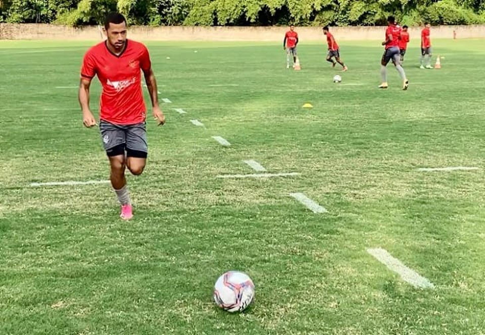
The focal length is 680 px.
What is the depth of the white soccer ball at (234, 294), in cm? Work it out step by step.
Opposite edges: (234, 270), (234, 312)
True size ≈ 25.8 cm
Size in pixels = 312 - 270 = 42 px
Depth = focal length * true size / size in pixels = 680 * 25.8 / 42 = 417.7 cm
